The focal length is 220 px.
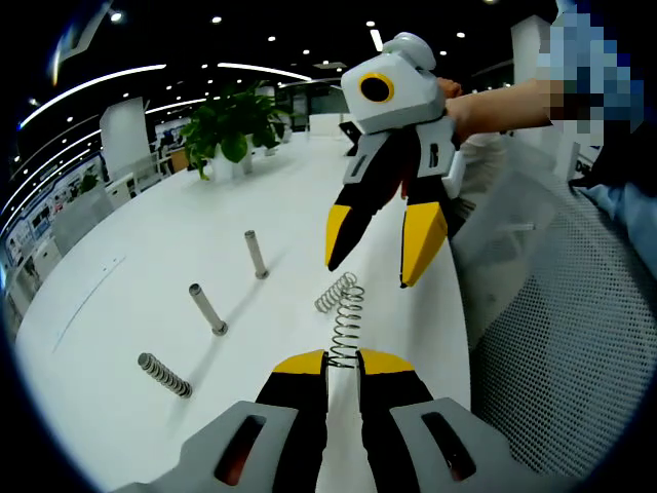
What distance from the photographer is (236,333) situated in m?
0.184

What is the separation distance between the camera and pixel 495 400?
12.4 centimetres

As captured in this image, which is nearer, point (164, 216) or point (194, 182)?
point (164, 216)

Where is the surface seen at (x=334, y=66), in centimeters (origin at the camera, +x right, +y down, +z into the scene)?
(-10.6, -514.8, 451.5)

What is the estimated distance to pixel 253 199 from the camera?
44.5 centimetres

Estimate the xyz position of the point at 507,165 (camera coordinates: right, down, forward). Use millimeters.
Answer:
(230, -113, 212)

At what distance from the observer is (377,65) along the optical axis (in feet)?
0.380

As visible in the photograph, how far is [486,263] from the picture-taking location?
225 millimetres

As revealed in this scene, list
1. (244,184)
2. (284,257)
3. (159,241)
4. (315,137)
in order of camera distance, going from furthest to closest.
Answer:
(315,137) > (244,184) > (159,241) > (284,257)

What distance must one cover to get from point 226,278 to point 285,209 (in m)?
0.192

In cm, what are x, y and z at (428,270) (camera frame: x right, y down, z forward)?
(11.0, 2.6, 24.8)

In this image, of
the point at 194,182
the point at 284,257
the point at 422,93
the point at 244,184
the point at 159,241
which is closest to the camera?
the point at 422,93

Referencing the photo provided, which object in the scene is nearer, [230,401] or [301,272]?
[230,401]

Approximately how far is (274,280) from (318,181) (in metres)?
0.347

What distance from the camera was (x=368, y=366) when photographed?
84 millimetres

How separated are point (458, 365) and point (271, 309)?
18.6 cm

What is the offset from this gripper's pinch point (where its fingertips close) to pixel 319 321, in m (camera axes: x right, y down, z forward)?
(-0.021, 0.010, 0.082)

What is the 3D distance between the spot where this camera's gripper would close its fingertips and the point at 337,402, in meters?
0.059

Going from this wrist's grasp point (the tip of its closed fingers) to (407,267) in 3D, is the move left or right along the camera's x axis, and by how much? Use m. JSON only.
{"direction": "right", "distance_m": 0.035}

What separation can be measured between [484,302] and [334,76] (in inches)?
271.88

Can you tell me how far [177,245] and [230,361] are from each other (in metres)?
0.264

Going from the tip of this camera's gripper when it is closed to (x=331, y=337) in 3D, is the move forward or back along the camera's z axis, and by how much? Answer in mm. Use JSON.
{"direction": "forward", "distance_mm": 67}

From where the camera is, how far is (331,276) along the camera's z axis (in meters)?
0.248

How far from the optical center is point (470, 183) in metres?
0.700

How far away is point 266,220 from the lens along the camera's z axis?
36.3 centimetres

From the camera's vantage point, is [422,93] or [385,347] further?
[385,347]
